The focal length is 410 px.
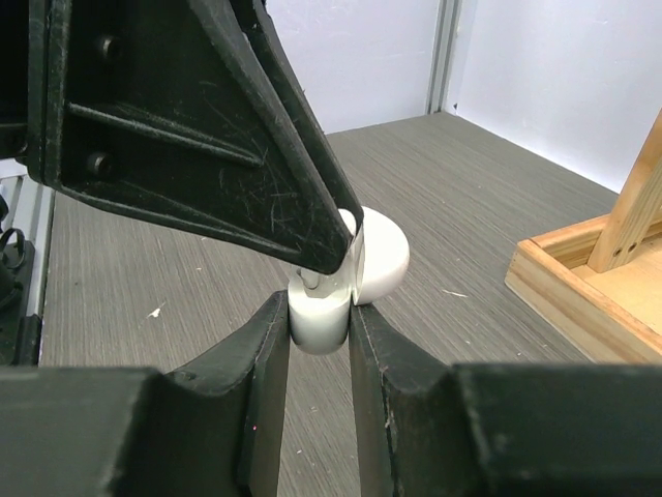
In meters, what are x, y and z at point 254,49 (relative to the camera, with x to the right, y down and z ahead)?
(-0.020, -0.059, 0.117)

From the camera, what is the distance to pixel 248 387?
7.3 cm

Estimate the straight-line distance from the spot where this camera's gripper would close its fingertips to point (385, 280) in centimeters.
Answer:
3.3

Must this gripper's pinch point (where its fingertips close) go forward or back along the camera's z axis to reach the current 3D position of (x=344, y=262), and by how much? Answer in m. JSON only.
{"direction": "back", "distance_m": 0.020}

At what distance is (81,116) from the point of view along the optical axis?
0.329 feet

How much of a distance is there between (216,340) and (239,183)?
0.277 m

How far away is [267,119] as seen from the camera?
0.336 feet

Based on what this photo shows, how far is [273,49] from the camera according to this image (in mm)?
120

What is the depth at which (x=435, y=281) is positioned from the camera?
0.416 m

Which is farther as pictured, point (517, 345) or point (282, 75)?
point (517, 345)

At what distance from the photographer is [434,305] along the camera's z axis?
0.389 metres

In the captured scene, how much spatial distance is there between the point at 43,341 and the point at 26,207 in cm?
27.1

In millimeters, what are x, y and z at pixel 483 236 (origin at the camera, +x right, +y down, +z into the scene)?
(185, -19, 476)

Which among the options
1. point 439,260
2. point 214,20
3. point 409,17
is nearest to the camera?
point 214,20

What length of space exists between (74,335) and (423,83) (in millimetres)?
747

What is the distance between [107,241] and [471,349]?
0.418 m

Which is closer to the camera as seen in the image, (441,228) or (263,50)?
(263,50)

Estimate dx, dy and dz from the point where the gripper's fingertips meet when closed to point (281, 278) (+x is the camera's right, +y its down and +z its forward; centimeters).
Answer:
(-4.3, 0.8, 27.4)

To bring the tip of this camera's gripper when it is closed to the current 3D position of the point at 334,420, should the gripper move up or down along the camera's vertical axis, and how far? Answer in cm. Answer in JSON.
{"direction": "down", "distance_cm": 10.6}

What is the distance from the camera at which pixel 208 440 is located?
0.173 ft

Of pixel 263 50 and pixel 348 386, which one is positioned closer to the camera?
pixel 263 50

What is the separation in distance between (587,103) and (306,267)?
647 mm

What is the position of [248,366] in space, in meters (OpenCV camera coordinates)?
(-0.015, 0.023, 0.082)

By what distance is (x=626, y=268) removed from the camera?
16.53 inches

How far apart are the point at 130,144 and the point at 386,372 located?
3.52 inches

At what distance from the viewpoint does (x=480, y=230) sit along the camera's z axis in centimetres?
48.5

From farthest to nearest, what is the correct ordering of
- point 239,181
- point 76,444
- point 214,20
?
1. point 239,181
2. point 214,20
3. point 76,444
